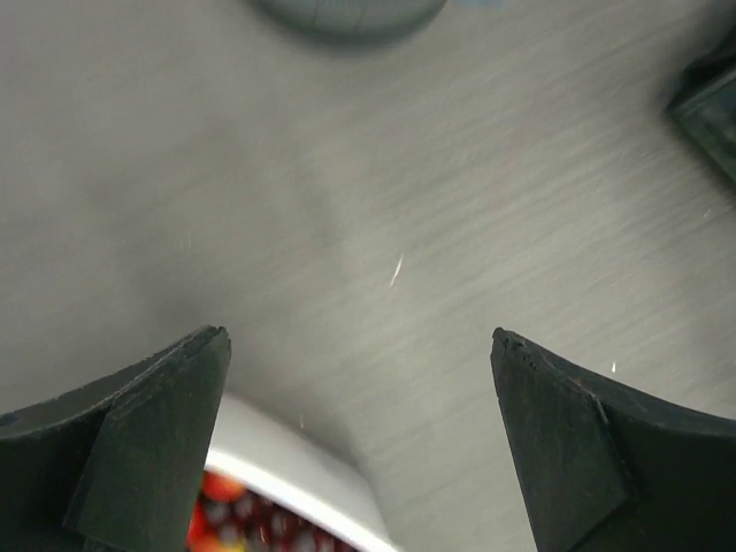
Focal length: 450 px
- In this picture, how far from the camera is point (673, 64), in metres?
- ~0.406m
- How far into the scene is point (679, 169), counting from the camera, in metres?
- ~0.422m
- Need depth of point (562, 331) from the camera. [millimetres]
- ~429mm
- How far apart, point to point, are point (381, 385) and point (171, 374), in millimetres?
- ~322mm
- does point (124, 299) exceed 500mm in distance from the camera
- no
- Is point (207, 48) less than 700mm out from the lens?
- yes
